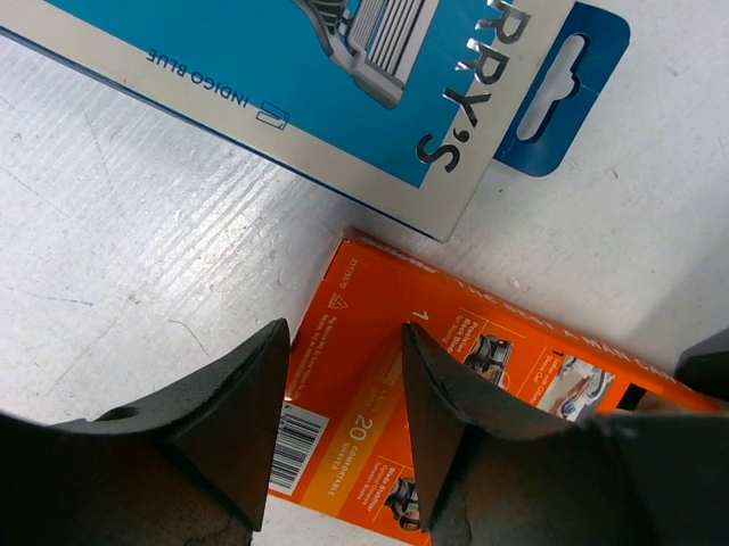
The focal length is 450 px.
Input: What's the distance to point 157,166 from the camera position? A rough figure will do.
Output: 6 inches
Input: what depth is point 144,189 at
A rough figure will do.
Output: 6 inches
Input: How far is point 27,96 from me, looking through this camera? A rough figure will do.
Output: 6 inches
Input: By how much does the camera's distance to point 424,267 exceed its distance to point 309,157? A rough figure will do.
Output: 1 inch
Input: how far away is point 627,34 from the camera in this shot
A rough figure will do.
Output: 5 inches
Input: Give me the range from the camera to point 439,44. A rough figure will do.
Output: 5 inches
